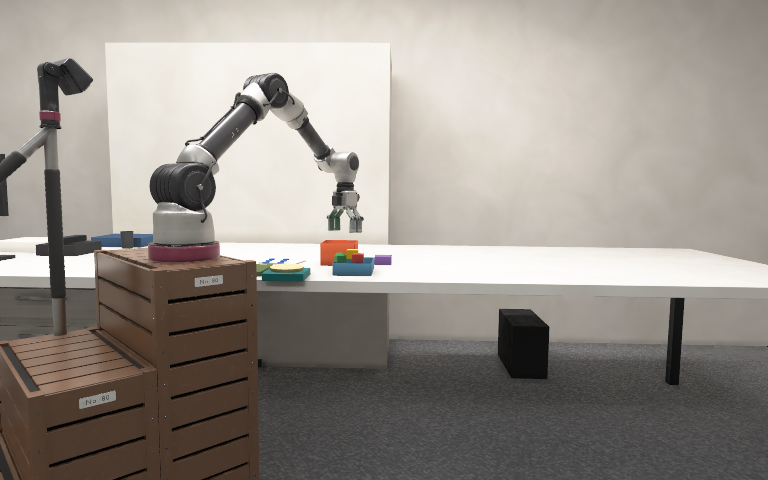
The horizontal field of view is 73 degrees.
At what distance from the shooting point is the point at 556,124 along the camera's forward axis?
135.26 inches

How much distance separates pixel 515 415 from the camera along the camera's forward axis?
2.41 metres

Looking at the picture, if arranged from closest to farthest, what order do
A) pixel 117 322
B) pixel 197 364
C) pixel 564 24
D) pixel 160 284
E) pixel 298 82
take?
pixel 160 284, pixel 197 364, pixel 117 322, pixel 298 82, pixel 564 24

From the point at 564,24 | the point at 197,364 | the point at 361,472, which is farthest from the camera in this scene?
the point at 564,24

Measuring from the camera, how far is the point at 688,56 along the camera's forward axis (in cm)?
336.5

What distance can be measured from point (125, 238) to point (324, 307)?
1.11 meters

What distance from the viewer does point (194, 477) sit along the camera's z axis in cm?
127.8

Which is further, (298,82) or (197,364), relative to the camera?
(298,82)

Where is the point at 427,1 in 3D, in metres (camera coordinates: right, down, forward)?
(0.286, -1.566, 3.387)

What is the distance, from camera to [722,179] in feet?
11.27

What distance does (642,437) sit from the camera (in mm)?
2209

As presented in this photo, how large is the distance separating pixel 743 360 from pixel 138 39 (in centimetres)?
444.5

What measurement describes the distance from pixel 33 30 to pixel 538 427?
156.76 inches

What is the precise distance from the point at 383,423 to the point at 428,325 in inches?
52.62

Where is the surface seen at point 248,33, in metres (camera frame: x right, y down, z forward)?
(-0.905, -1.379, 3.445)

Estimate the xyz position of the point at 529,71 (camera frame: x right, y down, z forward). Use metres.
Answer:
(0.961, -1.113, 3.408)

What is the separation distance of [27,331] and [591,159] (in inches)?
132.84

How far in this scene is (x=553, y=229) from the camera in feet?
11.50

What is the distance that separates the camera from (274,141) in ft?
9.56

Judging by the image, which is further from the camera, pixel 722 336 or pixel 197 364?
pixel 722 336

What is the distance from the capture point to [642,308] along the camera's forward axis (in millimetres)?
3536

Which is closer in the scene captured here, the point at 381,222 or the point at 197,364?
the point at 197,364

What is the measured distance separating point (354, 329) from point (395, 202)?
0.97 metres
